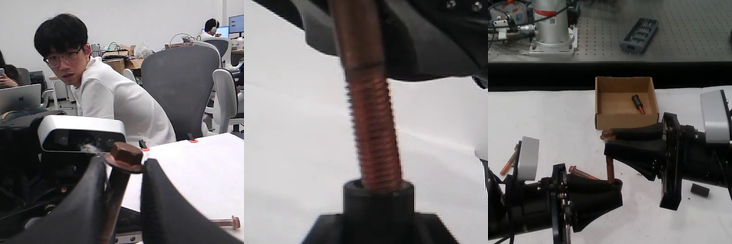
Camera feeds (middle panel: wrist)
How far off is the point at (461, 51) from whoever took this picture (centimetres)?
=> 15.1 cm.
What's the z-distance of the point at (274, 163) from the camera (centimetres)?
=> 53.4 cm.
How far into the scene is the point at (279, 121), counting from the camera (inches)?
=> 26.7 in.
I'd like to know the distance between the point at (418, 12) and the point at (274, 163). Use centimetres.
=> 42.7 cm.
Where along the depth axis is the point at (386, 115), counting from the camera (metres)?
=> 0.106 m.
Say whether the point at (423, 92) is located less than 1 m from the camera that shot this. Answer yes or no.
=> Yes.
